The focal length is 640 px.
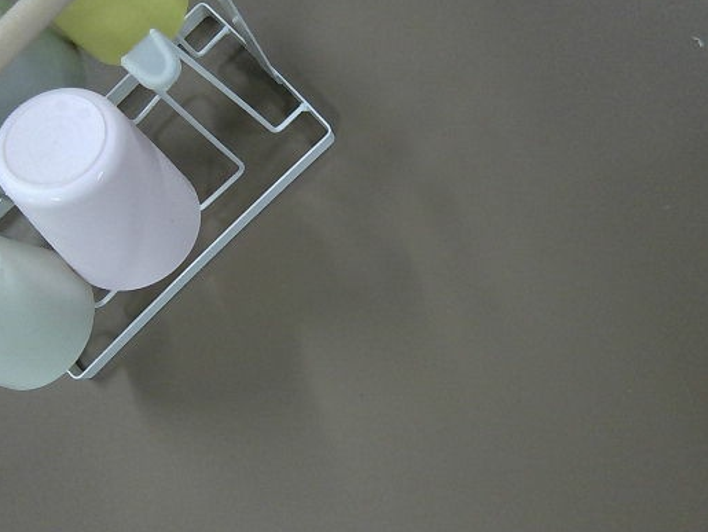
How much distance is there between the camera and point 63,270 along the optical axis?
1.046ft

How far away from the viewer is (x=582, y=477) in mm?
365

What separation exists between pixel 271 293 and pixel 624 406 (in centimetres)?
22.1

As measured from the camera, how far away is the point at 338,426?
389 millimetres

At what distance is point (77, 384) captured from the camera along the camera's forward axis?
417 millimetres

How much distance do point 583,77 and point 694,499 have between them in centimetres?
25.5

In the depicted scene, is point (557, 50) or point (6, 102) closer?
point (6, 102)

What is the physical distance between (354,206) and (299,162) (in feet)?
0.15

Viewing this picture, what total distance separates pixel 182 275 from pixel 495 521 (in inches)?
9.48

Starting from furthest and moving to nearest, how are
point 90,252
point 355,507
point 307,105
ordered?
point 307,105, point 355,507, point 90,252

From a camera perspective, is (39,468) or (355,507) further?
(39,468)

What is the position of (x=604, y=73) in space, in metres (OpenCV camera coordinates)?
(0.155, -0.119, 0.398)

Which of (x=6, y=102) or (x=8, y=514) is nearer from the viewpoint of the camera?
(x=6, y=102)

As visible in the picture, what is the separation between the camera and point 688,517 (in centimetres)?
35.4

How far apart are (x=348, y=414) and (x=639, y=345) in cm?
17.6

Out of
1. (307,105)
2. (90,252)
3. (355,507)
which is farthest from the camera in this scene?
(307,105)

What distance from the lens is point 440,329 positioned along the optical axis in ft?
1.28

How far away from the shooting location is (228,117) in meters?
0.43

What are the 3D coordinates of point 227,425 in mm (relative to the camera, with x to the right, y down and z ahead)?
(-79, 100, 399)

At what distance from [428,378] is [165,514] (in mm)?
185

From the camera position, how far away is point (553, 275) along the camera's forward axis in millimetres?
384

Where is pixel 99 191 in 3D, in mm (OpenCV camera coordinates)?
(-106, -31, 266)

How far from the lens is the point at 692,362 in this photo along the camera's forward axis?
14.40 inches
